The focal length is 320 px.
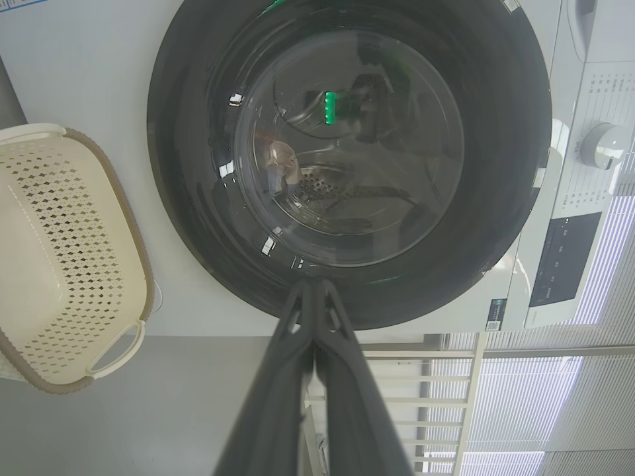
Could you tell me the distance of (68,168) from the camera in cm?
45.9

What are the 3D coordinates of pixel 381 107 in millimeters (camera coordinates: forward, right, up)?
(410, 81, 163)

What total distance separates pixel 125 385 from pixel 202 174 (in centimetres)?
50.6

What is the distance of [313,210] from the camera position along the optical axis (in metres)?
0.470

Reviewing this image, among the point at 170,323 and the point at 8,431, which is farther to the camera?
the point at 170,323

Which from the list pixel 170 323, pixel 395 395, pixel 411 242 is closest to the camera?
pixel 411 242

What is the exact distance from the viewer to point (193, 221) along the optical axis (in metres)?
0.447

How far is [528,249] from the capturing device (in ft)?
1.525

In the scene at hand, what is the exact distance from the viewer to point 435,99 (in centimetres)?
39.7

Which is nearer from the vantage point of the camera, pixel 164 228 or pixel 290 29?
pixel 290 29

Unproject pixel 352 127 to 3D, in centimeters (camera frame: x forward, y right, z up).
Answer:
(42.4, 4.6, 14.2)

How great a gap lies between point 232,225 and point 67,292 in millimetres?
321

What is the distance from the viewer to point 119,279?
20.86 inches

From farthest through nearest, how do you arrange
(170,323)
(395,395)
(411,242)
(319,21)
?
(395,395)
(170,323)
(411,242)
(319,21)

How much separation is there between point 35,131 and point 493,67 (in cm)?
50.6

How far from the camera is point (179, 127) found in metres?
0.407

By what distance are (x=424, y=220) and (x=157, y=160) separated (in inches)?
14.36

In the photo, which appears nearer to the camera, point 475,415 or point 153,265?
point 153,265

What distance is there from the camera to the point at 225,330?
588mm

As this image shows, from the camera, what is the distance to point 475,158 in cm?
40.3

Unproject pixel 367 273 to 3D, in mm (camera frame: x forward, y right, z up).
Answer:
(479, 75, -54)

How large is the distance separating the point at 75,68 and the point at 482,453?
48.83 inches

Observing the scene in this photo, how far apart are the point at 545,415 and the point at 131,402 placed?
1000mm
